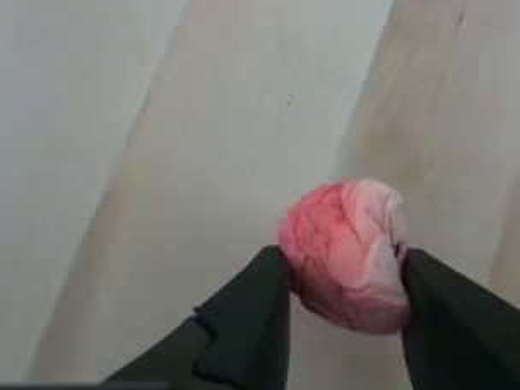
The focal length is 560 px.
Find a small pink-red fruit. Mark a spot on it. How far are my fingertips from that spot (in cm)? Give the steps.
Where the fingertips would meet: at (343, 271), depth ≈ 11.0 cm
Small pink-red fruit: at (348, 255), depth ≈ 10.0 cm
Ahead = object depth - fingertip depth = 10.0 - 11.0 = -1.0 cm
Right of the fingertips ≈ 0.0 cm
Down from the fingertips ≈ -0.4 cm
Distance = √(ahead² + right² + down²) = √((-1.0)² + 0.0² + (-0.4)²) = 1.1 cm
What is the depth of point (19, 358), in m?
0.117
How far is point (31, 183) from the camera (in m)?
0.124
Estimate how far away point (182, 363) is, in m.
0.062
